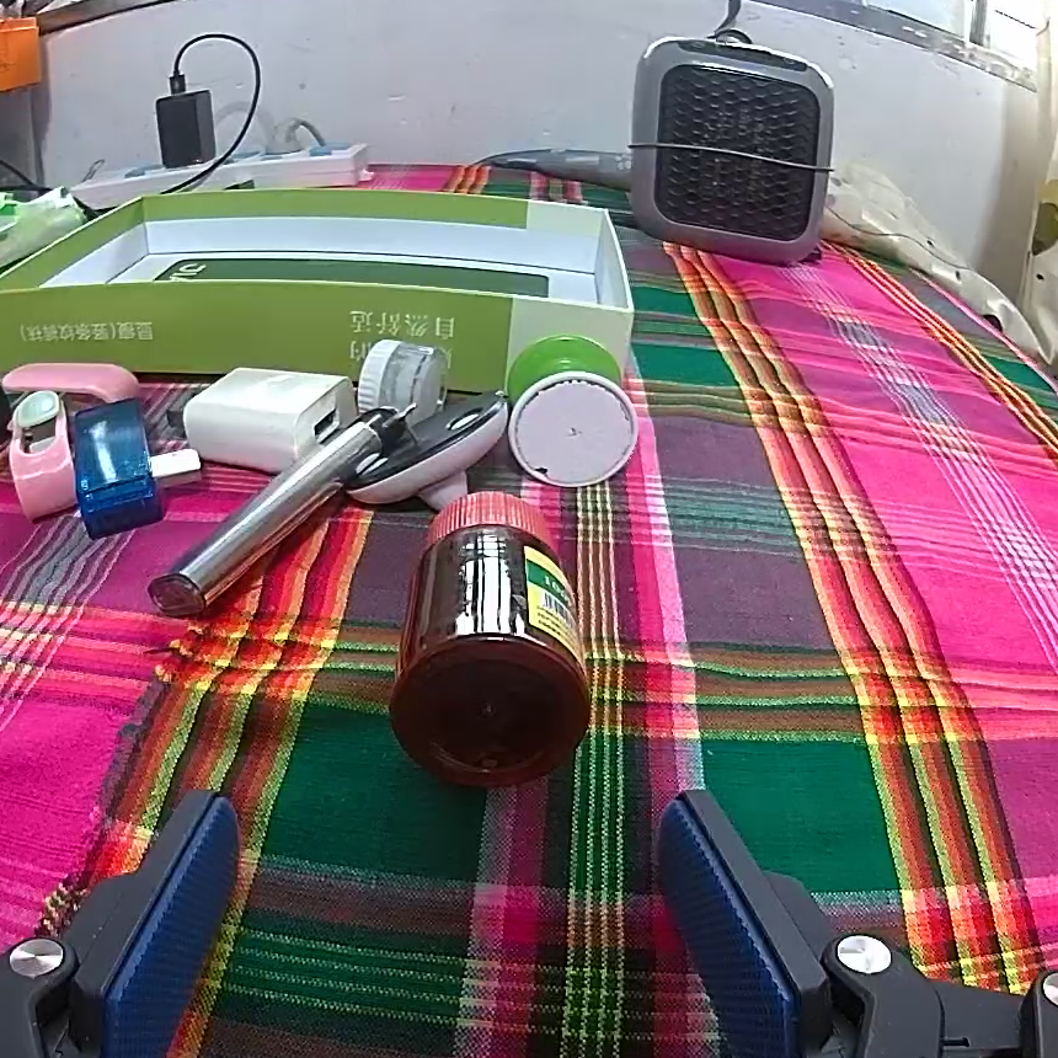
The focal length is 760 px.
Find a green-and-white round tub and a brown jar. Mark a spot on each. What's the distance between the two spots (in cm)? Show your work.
Green-and-white round tub: pixel (568, 409), depth ≈ 18.3 cm
Brown jar: pixel (492, 655), depth ≈ 10.8 cm
Gap in the image plane ≈ 6.2 cm
Depth gap = 18.3 - 10.8 = 7.5 cm
Total distance = √(gap in the image plane² + depth gap²) = √(6.2² + 7.5²) = 9.7 cm
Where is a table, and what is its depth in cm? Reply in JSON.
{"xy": [1003, 575], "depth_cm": 17.3}
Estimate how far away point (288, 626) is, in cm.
15.9
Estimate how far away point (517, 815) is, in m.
0.12
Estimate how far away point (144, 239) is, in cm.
33.9
